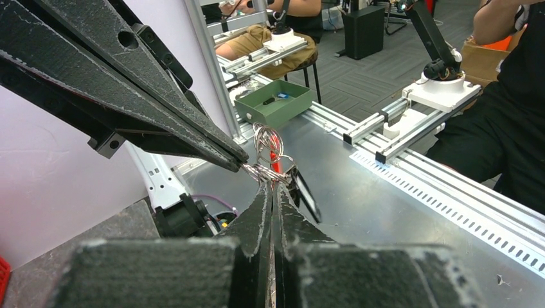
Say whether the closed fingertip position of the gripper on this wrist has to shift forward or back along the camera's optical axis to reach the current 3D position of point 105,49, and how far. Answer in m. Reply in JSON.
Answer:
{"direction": "back", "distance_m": 0.024}

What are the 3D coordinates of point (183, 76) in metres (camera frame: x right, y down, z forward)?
(-0.065, -0.054, 0.192)

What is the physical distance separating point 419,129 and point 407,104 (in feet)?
0.45

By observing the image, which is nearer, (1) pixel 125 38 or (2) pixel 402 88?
(1) pixel 125 38

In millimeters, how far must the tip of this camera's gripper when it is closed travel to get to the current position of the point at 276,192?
23

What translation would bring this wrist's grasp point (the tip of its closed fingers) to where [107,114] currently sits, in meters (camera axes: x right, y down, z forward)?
(-0.095, -0.042, 0.008)

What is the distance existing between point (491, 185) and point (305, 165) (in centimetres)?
51.4

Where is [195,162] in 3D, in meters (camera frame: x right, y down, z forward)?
(-0.242, 0.022, 0.823)

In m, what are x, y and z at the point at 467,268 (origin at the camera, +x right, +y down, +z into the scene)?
(0.324, 0.194, 0.467)

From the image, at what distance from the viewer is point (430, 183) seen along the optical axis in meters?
0.62

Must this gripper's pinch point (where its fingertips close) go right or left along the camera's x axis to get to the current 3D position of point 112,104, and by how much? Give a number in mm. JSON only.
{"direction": "left", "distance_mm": 75}

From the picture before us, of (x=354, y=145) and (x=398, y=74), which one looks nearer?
(x=354, y=145)

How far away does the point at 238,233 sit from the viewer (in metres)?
0.08

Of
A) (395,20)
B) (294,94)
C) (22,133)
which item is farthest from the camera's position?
(395,20)

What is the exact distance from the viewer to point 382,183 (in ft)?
2.10

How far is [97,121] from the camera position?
0.17 metres

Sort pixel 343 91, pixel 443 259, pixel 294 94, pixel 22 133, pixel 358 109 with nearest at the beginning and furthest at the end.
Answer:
1. pixel 443 259
2. pixel 22 133
3. pixel 294 94
4. pixel 358 109
5. pixel 343 91

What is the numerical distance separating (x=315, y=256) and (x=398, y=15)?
14.855ft

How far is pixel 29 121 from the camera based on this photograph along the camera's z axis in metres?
0.58

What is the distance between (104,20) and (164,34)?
2.012 feet

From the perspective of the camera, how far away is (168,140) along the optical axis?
16.7 cm

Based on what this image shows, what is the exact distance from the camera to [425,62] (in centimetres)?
272.0

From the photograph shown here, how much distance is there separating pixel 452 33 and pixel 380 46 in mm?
815

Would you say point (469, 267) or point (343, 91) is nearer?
point (469, 267)

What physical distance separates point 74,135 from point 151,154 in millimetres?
301

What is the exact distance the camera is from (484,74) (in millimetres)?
1841

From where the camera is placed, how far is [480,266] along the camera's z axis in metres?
0.47
